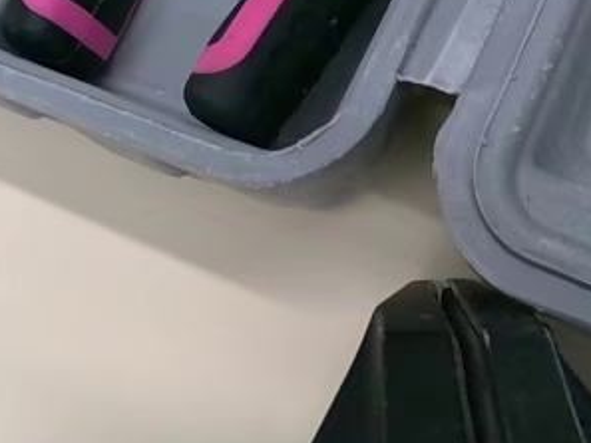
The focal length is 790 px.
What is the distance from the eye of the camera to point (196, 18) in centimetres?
11.7

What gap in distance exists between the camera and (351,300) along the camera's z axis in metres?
0.103

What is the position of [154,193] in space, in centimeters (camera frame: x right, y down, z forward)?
(-2.0, -0.4, 11.6)

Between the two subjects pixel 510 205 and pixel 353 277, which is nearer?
pixel 510 205

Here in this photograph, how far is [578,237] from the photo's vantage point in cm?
7.9

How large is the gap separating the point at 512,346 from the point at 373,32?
45 mm

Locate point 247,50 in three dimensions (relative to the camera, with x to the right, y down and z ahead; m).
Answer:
(-0.005, -0.020, 0.094)

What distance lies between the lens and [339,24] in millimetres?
98

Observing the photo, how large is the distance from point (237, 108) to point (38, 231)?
0.043 meters

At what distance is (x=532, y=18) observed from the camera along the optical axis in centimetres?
8.6

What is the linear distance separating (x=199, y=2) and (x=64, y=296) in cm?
4.7

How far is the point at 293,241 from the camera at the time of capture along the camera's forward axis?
0.108 m

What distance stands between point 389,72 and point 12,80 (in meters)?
0.047

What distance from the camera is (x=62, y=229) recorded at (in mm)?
119

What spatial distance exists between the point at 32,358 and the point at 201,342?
25mm

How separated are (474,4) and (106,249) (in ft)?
0.201

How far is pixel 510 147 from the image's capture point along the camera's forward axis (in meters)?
0.082

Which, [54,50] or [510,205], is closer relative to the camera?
[510,205]

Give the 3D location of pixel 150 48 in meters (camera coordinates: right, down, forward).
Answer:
(-0.021, -0.025, 0.118)

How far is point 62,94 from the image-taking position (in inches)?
3.90
